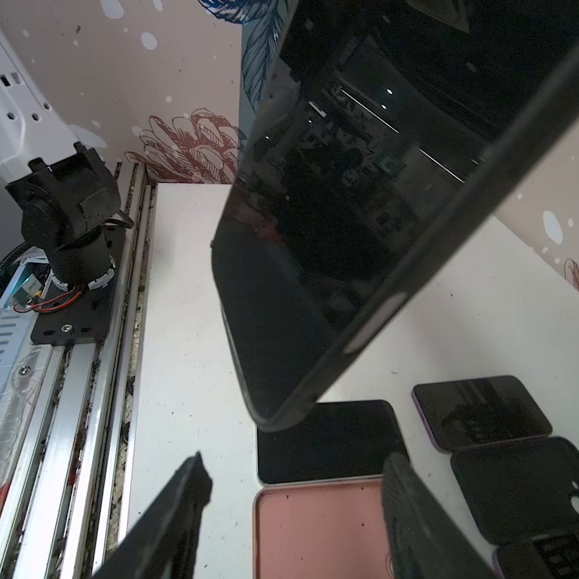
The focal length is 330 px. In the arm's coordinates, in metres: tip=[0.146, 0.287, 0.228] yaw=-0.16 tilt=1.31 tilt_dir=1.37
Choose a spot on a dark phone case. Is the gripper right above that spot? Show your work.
Dark phone case: at (523, 481)
Where the gripper would land: below the image
Gap right in the image ≈ 0.266 m
Gap up in the image ≈ 0.078 m
Image right, in the arm's axes = (cos(yaw), sin(yaw)) = (cos(-0.16), sin(-0.16)) = (0.987, -0.159)
Image up, in the arm's axes = (-sin(yaw), cos(yaw)) = (0.159, 0.987)
Move = gap right × image right + gap up × image up = 0.266 × (0.987, -0.159) + 0.078 × (0.159, 0.987) = (0.275, 0.035) m
Target = tip + move = (0.146, 0.287) + (0.275, 0.035) = (0.421, 0.322) m
Distance to move = √(0.275² + 0.035²) = 0.277 m
Lined up (within 0.02 m)? 0.277 ≥ 0.02, so no
